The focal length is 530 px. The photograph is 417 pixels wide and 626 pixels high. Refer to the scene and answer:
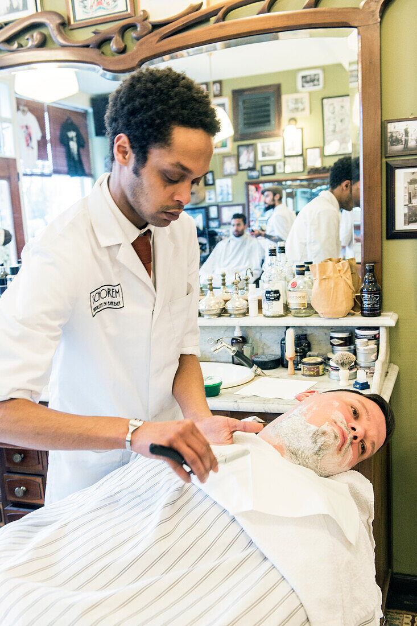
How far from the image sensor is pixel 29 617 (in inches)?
37.6

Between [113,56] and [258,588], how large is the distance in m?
2.53

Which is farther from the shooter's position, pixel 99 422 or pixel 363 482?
pixel 363 482

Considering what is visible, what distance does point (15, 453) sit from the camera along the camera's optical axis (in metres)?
2.39

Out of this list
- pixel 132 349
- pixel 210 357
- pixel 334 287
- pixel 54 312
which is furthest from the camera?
pixel 210 357

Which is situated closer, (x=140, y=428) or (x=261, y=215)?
(x=140, y=428)

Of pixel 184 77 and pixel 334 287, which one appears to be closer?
pixel 184 77

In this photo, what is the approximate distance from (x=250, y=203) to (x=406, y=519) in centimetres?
168

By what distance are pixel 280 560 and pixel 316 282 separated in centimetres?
145

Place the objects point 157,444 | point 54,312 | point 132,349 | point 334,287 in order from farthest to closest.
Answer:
point 334,287, point 132,349, point 54,312, point 157,444

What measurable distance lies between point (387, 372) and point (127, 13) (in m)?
2.10

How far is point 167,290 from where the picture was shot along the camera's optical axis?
64.9 inches

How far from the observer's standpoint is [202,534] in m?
1.19

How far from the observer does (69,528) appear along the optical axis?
122 centimetres

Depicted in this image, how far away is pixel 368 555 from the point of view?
122 cm

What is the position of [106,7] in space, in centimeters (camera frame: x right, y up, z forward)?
(-51, 152, 266)

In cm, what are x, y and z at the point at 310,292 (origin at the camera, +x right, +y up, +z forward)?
(48, 10, 252)

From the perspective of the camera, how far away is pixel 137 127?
4.28ft

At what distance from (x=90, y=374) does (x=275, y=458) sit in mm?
568

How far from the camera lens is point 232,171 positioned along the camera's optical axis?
8.80 ft

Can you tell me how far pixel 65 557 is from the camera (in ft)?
3.69

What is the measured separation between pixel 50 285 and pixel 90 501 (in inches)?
21.6

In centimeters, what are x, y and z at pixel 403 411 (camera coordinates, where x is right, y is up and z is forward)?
(89, -45, 243)
